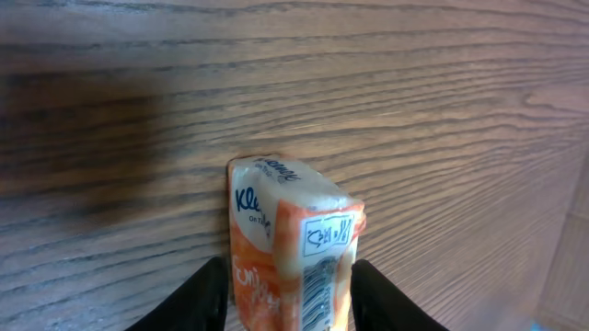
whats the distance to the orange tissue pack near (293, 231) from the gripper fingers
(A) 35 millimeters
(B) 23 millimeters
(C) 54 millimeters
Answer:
B
